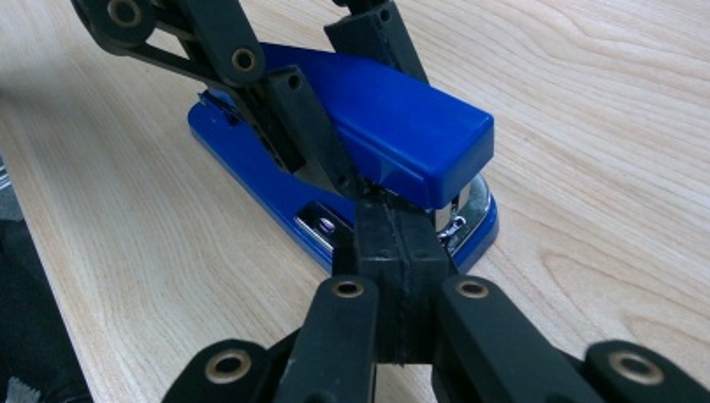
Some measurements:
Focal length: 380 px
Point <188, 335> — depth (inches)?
~4.8 in

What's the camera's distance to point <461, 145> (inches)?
~3.2 in

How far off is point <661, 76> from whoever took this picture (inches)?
~6.5 in

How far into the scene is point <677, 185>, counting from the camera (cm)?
~13.3 cm

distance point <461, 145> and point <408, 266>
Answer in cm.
~2.9 cm

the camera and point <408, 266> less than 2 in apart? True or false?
false

